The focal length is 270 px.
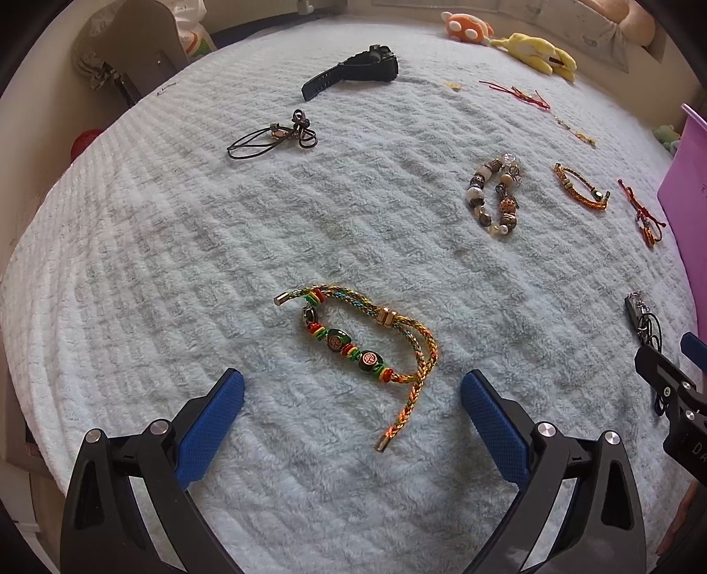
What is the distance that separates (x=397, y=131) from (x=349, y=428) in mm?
209

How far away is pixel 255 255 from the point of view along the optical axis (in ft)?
0.454

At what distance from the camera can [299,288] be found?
0.129 meters

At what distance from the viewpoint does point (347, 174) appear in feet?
0.535

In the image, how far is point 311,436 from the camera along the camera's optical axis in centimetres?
9.9

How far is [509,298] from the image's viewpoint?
0.403 ft

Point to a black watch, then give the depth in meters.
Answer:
[354, 73], 0.243 meters

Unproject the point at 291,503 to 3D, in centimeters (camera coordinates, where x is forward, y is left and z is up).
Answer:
(8.5, 2.6, -8.5)

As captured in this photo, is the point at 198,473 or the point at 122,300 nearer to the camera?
the point at 198,473

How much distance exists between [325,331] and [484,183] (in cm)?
14.5

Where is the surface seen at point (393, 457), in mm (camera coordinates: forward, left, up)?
(94, -16, -65)

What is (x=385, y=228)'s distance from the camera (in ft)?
0.470

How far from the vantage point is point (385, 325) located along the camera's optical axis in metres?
0.119

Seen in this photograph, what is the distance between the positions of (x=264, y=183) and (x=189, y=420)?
14.8 cm

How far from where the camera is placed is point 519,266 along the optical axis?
0.432ft

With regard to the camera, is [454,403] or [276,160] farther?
[276,160]

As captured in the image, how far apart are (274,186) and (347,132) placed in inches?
3.18

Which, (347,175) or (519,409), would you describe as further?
(347,175)

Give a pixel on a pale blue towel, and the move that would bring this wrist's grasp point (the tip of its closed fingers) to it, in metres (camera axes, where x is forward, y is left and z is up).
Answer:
[155,247], offset (0.014, 0.133, 0.067)
